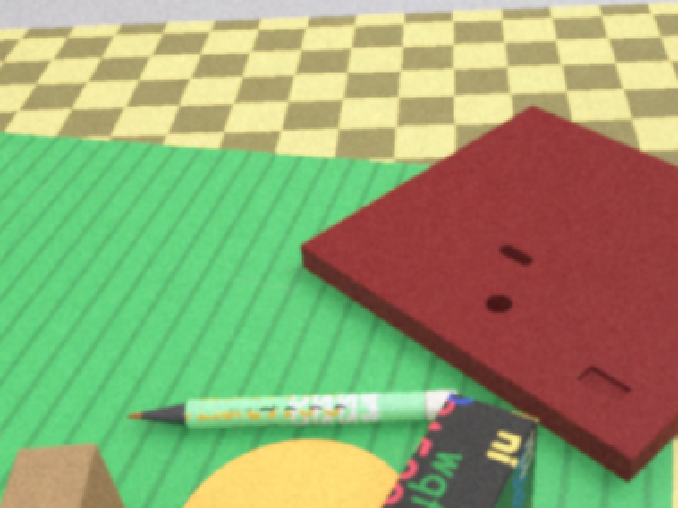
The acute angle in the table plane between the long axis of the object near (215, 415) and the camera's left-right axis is 4 degrees.
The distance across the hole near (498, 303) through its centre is 0.012 metres.
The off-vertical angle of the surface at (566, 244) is 90 degrees.
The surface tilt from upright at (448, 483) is 90 degrees.
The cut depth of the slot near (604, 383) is 0.003 metres.
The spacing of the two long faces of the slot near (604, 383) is 0.010 metres.
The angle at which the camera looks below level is 38 degrees.
